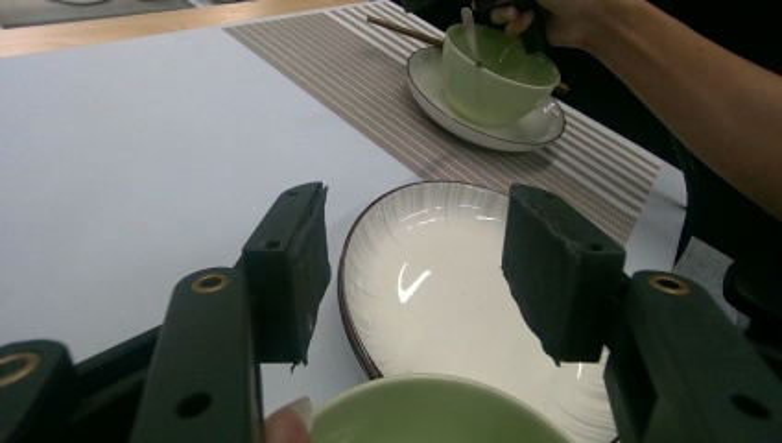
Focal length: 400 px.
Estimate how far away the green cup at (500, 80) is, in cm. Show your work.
Actual span ≈ 10.5 cm
Endpoints: (441, 64), (547, 94)
Span in pixels = sqrt((547 - 441)^2 + (94 - 64)^2) = 110 px
Distance = focal length * actual span / span in pixels = 400 * 10.5 / 110 = 38.2 cm
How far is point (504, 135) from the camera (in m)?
0.405
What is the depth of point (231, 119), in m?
0.331
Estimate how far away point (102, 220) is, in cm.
23.6
